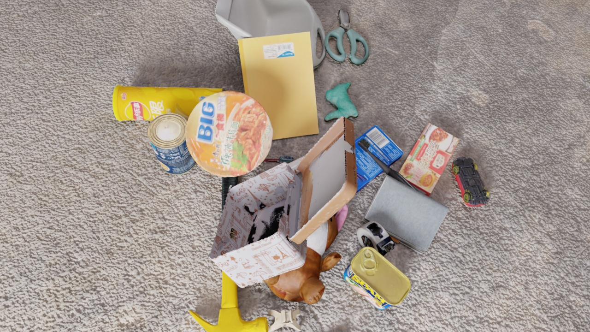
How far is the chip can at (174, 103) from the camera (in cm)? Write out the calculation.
Opposite edges: (114, 88), (221, 91)
True size across the view ≈ 21.7 cm
Size in the image = √((221 - 114)² + (91 - 88)²) = 107 px
Focal length ≈ 420 px
Depth = focal length · true size / size in the image = 420 · 21.7 / 107 = 85.2 cm
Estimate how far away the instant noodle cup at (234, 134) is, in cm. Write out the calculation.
Opposite edges: (185, 134), (273, 134)
True size across the view ≈ 16.3 cm
Size in the image = 273 - 185 = 88 px
Depth = focal length · true size / size in the image = 420 · 16.3 / 88 = 77.8 cm
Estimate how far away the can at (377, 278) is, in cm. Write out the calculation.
Opposite edges: (352, 258), (402, 301)
True size across the view ≈ 11.2 cm
Size in the image = √((402 - 352)² + (301 - 258)²) = 66 px
Depth = focal length · true size / size in the image = 420 · 11.2 / 66 = 71.3 cm
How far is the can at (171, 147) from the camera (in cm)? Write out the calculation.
Opposite edges: (164, 113), (177, 174)
True size across the view ≈ 11.6 cm
Size in the image = √((177 - 164)² + (174 - 113)²) = 62 px
Depth = focal length · true size / size in the image = 420 · 11.6 / 62 = 78.6 cm
